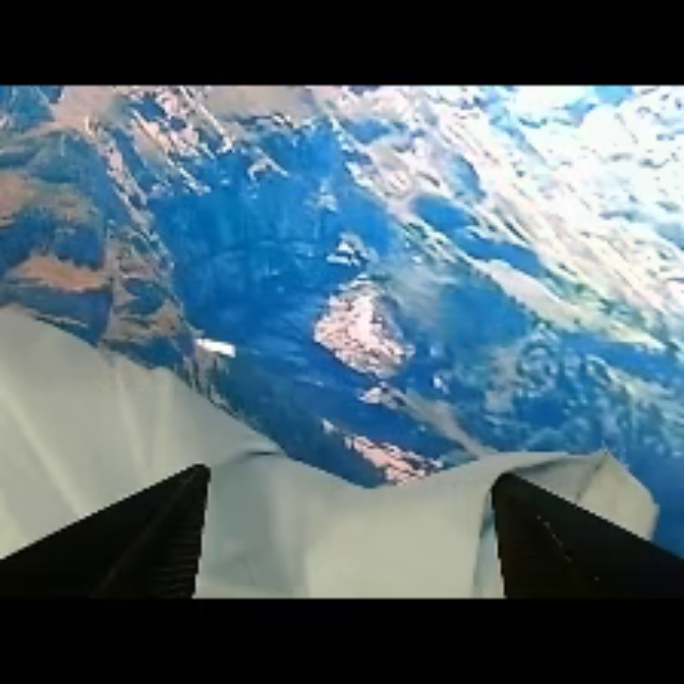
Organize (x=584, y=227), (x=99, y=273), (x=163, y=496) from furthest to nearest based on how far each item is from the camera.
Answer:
(x=99, y=273) > (x=584, y=227) > (x=163, y=496)

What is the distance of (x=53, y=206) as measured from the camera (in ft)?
0.922

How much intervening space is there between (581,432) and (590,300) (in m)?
0.042

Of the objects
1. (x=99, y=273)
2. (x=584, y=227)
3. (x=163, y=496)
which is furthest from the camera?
(x=99, y=273)

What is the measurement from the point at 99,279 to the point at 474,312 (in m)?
0.152

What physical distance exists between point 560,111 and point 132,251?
159 mm

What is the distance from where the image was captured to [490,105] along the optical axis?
0.656 ft

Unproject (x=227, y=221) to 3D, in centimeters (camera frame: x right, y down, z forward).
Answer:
(-2.5, -5.7, 24.9)

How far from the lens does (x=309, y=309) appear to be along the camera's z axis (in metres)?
0.247

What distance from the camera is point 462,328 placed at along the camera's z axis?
0.226 metres

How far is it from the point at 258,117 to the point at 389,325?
0.081 meters

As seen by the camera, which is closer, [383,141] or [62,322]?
[383,141]

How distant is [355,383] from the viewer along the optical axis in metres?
0.250

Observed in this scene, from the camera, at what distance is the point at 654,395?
20.8 centimetres

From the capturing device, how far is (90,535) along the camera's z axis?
0.395ft

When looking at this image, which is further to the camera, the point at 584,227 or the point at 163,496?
the point at 584,227

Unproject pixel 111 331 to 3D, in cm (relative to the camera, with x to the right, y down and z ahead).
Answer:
(-7.8, -2.0, 29.2)

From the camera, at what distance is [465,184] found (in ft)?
0.690

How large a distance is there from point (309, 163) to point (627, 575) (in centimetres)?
16.3

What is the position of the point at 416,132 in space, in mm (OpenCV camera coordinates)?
(36, -75, 211)

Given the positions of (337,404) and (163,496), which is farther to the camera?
(337,404)

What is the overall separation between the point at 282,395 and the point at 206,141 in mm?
95

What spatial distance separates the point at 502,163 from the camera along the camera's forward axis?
20.4cm
